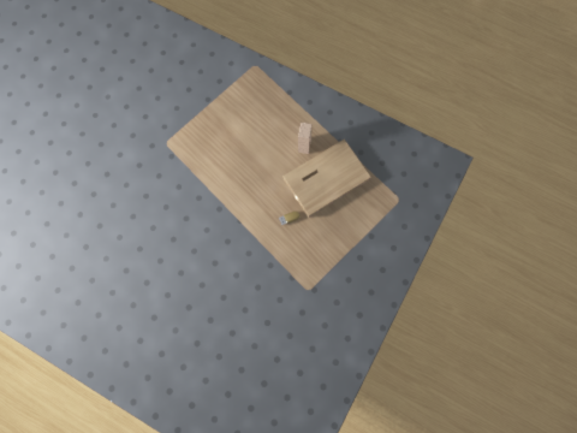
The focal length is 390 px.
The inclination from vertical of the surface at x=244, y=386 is 90 degrees.
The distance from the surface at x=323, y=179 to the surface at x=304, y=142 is 7.2cm.
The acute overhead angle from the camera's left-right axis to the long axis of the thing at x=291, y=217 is 22 degrees.
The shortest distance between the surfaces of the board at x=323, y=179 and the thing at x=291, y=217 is 1.1cm.
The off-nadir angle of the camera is 12 degrees.
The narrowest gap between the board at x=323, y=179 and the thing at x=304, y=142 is 1.5cm.
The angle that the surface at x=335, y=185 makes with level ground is 0 degrees.
